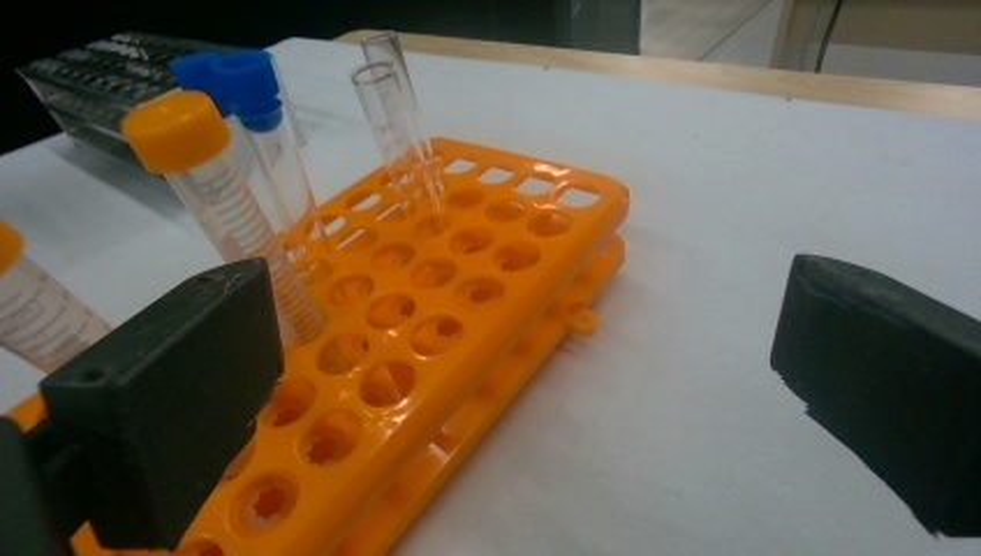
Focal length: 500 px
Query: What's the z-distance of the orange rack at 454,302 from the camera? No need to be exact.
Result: 18 cm
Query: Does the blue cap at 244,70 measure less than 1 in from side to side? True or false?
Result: True
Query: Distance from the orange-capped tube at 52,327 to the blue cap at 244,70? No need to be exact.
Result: 8 cm
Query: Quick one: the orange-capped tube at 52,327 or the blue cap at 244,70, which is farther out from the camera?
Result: The blue cap
